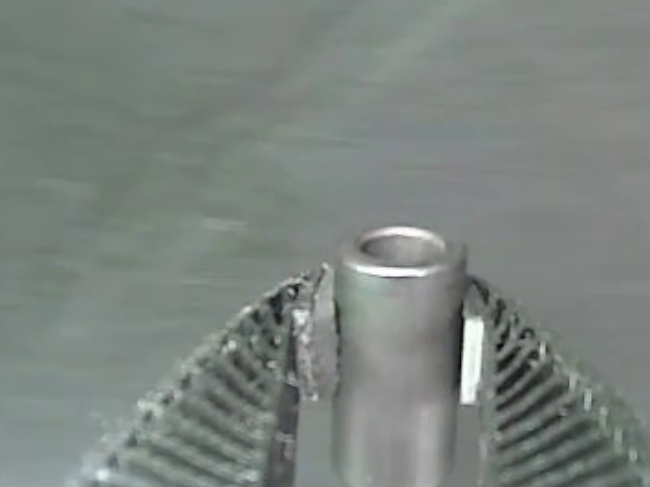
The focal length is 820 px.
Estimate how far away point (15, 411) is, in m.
0.204
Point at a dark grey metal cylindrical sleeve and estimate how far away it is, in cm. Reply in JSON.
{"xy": [401, 277], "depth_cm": 11.7}
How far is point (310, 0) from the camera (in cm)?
17.3
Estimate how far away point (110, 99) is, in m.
0.180
